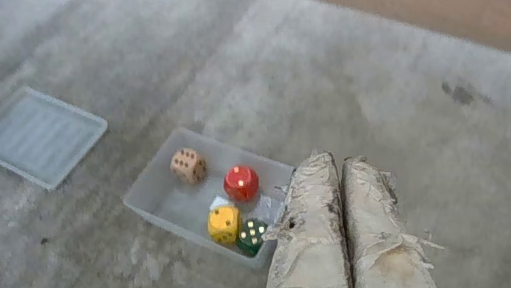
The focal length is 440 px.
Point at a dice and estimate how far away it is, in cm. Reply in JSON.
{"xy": [188, 168], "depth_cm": 80.8}
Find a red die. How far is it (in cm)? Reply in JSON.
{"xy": [242, 180], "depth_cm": 78.0}
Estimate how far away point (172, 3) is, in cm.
113.4
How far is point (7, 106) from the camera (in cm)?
99.8
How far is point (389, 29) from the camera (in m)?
1.008
